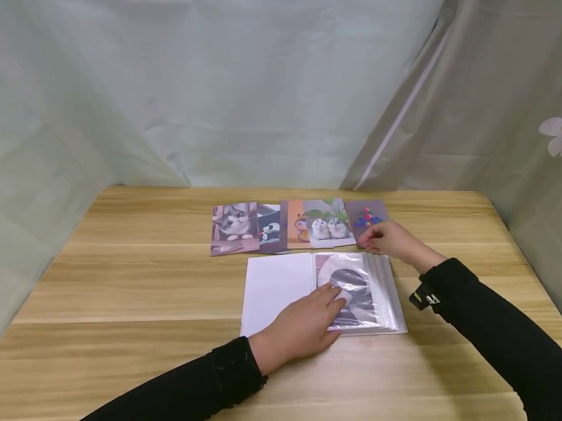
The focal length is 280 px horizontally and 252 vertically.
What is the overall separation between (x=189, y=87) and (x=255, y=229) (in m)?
0.333

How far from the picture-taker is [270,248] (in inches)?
23.69

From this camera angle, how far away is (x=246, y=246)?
23.90 inches

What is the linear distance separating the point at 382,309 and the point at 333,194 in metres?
0.342

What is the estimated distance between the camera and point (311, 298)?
1.469 ft

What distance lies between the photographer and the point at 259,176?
70.7 cm

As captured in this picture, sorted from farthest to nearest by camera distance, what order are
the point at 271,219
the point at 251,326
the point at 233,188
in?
the point at 233,188
the point at 271,219
the point at 251,326

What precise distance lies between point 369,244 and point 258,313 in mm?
252

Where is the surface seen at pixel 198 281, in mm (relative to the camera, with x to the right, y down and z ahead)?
(-159, 154, 565)

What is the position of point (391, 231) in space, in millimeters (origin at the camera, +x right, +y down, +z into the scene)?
(196, 41, 468)

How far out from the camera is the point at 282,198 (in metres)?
0.705

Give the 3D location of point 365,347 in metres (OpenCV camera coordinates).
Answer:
(0.146, 0.265, 0.464)

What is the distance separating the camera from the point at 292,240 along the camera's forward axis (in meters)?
0.618

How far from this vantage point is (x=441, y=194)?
27.52 inches

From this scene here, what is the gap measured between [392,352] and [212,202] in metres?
0.524

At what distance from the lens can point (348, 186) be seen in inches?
28.09

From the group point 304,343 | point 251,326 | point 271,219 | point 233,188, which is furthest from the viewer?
point 233,188

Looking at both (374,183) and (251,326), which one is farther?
(374,183)

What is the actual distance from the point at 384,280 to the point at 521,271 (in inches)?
12.38

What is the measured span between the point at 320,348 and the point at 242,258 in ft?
0.831

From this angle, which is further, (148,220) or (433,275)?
(148,220)

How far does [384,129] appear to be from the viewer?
550 millimetres
